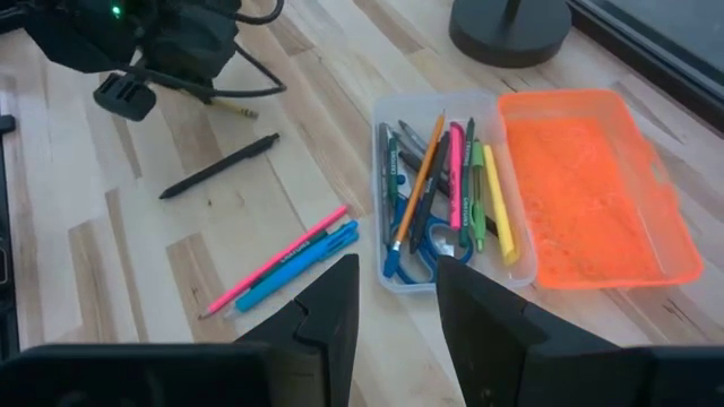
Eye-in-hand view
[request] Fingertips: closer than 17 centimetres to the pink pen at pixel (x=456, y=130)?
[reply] no
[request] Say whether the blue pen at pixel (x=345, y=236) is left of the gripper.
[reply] yes
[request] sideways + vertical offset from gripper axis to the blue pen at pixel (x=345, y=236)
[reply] Left: 2.8 centimetres and down: 9.6 centimetres.
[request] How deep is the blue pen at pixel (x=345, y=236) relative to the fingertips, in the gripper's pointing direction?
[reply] Approx. 22.5 centimetres.
